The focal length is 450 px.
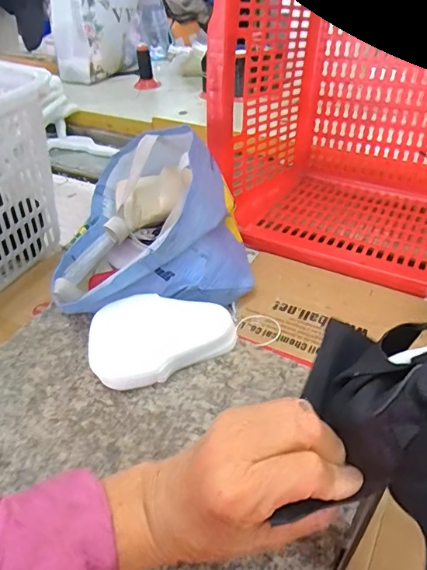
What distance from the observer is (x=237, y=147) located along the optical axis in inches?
24.82

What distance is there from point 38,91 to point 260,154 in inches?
12.84

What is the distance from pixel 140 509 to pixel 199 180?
1.147ft

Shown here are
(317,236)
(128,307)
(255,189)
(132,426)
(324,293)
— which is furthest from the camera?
(255,189)

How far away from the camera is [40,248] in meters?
0.632

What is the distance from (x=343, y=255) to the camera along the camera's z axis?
604 mm

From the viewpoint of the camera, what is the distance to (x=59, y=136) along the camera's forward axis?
3.303 feet

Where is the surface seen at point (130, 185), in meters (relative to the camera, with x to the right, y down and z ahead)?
(-0.106, -0.126, 0.568)

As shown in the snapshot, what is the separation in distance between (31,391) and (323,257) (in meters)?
0.396

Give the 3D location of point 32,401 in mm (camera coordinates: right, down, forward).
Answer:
(-179, 115, 438)

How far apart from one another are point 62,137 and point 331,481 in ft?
3.255

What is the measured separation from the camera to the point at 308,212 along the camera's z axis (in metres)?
0.690

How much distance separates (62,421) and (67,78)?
3.438ft

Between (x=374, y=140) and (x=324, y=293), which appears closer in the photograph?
(x=324, y=293)

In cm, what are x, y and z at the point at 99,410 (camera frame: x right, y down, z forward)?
(-10.9, 12.1, 42.8)

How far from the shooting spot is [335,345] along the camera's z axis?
27.0 cm

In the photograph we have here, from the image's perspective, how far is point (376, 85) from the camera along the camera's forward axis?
0.686m

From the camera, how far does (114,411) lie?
42.7 centimetres

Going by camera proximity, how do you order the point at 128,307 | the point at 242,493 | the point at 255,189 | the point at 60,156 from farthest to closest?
the point at 60,156 → the point at 255,189 → the point at 128,307 → the point at 242,493

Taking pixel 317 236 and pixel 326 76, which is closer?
pixel 317 236

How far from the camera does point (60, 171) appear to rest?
0.834 metres

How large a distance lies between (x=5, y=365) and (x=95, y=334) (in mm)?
107

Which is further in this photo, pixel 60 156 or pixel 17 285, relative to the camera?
pixel 60 156
